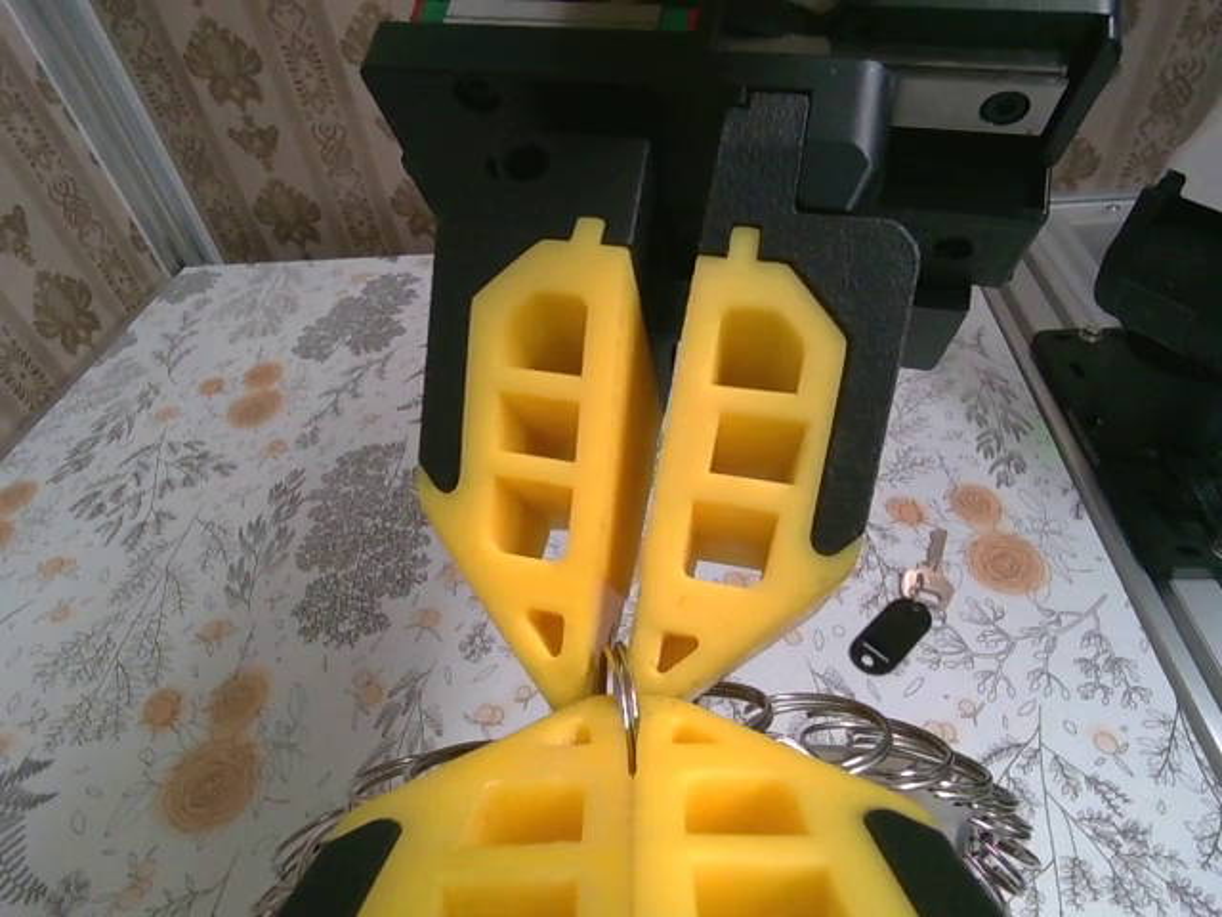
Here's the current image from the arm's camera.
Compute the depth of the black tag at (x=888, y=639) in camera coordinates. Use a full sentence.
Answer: The camera depth at the black tag at (x=888, y=639) is 35.6 centimetres.
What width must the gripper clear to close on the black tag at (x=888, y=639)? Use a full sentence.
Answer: The black tag at (x=888, y=639) measures 2.1 centimetres across.
